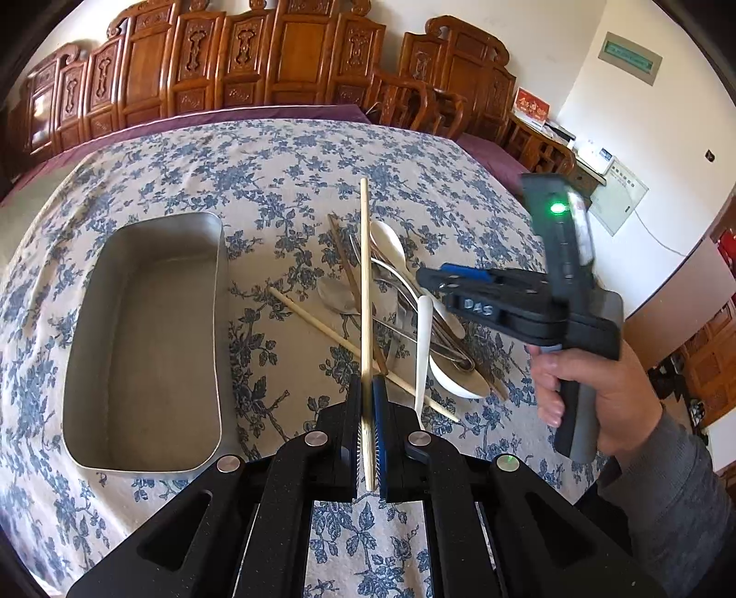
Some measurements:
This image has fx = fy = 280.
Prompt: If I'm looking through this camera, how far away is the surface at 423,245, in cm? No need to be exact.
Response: Around 34 centimeters

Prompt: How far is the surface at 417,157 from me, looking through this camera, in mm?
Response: Around 516 millimeters

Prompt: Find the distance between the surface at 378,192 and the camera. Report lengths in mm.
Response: Around 382 millimeters

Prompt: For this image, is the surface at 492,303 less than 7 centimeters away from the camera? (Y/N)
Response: N

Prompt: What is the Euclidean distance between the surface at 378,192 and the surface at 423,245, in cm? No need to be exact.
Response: Around 12 centimeters

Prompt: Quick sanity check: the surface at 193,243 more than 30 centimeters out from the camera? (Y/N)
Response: N

